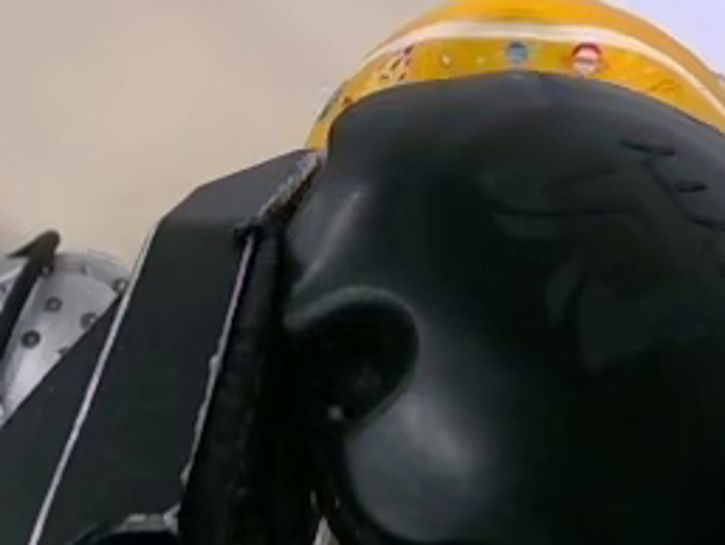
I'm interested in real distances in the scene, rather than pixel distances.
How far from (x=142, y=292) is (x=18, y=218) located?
427 millimetres

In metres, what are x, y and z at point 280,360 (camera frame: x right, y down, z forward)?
(-0.005, 0.006, 0.077)

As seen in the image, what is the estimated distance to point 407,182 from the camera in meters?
0.075

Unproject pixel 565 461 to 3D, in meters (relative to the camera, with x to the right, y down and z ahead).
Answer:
(0.012, 0.011, 0.068)

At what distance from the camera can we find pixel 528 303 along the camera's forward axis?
72 millimetres

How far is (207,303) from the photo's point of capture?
0.072m

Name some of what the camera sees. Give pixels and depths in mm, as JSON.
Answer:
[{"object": "black T-handle", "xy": [534, 297], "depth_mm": 72}]

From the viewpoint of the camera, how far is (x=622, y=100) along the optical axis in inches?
3.05

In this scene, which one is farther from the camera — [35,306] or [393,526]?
[35,306]

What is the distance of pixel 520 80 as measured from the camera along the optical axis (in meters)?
0.079

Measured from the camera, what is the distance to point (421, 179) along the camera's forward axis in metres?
0.075

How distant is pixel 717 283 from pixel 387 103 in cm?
2.6

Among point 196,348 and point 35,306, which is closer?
point 196,348

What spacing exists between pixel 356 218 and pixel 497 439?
0.018 m

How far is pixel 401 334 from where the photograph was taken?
2.88 inches

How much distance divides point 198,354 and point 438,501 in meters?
0.017

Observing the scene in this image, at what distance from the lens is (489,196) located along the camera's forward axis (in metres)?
0.074
